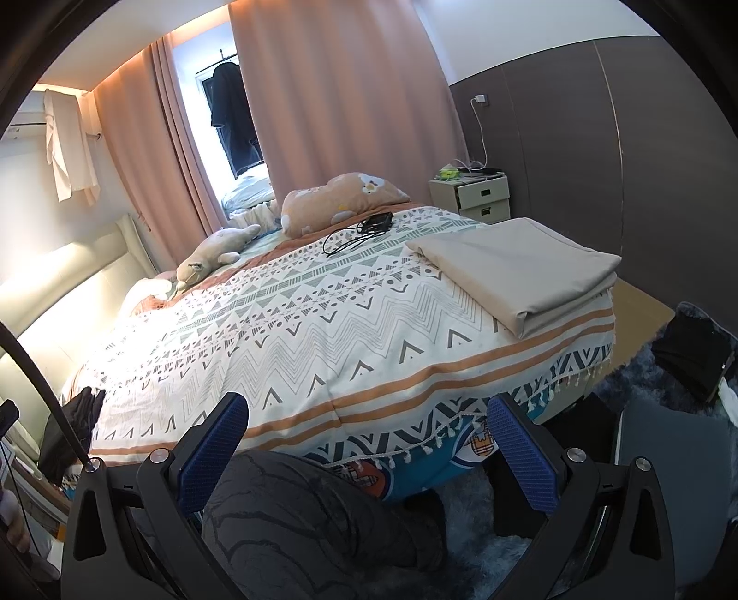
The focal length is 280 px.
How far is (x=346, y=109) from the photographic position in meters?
1.549

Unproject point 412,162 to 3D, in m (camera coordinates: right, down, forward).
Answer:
(0.303, -1.020, 1.797)

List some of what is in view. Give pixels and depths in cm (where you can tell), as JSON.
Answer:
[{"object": "nightstand", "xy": [475, 196], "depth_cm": 164.6}, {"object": "folded beige cloth", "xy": [517, 273]}]

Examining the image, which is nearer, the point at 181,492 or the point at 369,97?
the point at 181,492

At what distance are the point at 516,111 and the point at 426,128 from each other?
2.237 ft

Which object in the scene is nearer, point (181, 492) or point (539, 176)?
point (181, 492)

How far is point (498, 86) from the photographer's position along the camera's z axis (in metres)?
1.223

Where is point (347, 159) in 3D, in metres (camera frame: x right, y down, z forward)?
(-0.132, -0.978, 1.691)

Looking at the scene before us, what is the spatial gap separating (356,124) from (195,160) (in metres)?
1.084

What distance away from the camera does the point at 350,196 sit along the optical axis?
1.197 meters

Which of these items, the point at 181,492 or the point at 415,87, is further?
the point at 415,87

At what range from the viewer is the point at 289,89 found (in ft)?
4.553

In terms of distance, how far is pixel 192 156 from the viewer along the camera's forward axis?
1.465m

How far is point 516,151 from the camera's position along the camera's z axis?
140.6 centimetres

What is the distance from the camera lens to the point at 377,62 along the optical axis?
142.5 cm

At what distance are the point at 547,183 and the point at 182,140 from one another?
88.68 inches

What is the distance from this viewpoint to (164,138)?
4.402ft

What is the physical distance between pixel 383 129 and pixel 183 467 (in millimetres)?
2020
